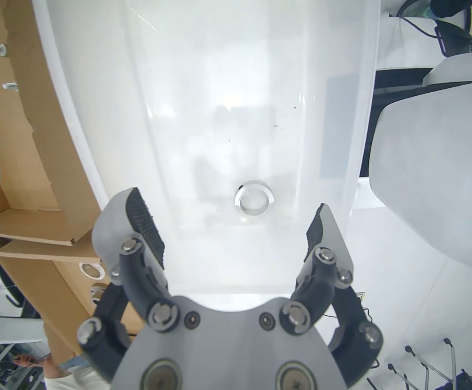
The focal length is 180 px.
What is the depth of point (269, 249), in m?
0.262
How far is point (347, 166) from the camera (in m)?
0.204
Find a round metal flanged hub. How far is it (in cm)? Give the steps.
Position in the image: (253, 198)
Edges: (235, 198), (273, 198)
Span in the image = 273 - 235 = 38 px
Real span ≈ 4.7 cm
Depth = focal length * real span / span in the image = 180 * 4.7 / 38 = 22.3 cm
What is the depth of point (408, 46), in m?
0.445
